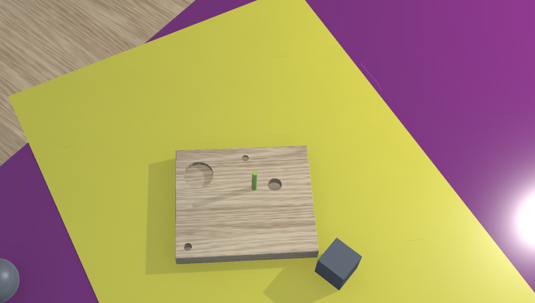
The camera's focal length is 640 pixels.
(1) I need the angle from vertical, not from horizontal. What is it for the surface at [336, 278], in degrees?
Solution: 1
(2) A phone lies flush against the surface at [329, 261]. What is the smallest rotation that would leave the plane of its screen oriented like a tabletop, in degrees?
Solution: 0
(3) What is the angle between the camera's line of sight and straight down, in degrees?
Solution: 31
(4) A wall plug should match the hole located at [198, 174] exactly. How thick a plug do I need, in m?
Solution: 0.029
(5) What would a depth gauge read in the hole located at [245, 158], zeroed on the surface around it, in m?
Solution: 0.004
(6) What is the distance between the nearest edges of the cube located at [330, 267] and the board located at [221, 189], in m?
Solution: 0.006
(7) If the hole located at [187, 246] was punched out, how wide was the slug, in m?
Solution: 0.007
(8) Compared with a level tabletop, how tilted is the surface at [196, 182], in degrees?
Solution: 0
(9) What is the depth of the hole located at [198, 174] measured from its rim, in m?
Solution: 0.005
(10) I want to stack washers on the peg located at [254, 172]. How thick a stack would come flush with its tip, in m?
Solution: 0.031
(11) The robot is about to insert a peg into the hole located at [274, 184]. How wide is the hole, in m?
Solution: 0.014
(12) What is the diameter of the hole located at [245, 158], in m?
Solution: 0.007
